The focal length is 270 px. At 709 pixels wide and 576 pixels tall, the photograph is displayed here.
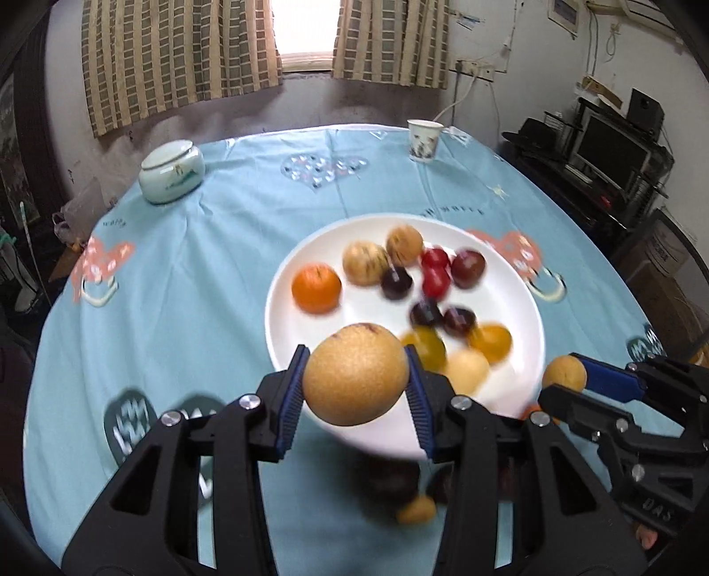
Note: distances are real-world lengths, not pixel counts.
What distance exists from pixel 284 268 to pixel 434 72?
103.2cm

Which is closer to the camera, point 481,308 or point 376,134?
point 481,308

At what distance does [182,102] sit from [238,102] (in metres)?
0.242

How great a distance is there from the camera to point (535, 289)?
0.287 meters

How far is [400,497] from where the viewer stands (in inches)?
5.34

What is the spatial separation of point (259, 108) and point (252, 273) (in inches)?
38.22

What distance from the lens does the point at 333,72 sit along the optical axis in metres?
0.768

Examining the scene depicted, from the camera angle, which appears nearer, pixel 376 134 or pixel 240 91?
pixel 376 134

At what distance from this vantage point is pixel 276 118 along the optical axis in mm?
953

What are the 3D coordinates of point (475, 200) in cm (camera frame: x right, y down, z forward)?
(20.5, -13.5, 41.4)

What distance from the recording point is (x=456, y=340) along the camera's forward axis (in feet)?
0.776

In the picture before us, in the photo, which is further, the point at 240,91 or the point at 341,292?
the point at 240,91

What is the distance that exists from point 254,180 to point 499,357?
45.1cm

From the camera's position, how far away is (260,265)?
0.298 metres

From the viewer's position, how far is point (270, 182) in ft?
1.422

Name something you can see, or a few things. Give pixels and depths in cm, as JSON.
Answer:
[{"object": "paper cup", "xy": [424, 141], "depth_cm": 48.0}, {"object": "orange mandarin", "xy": [316, 288], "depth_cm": 23.1}, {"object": "large tan pear", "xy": [356, 375], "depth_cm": 8.6}, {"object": "light blue patterned cloth", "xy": [177, 266], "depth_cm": 29.0}, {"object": "pale lidded ceramic jar", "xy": [172, 171], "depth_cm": 36.1}, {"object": "white plate", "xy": [284, 310], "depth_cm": 23.2}]

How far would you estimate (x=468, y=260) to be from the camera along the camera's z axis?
260mm

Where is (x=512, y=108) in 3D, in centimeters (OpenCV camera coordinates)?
(81.5, -89.1, 101.8)
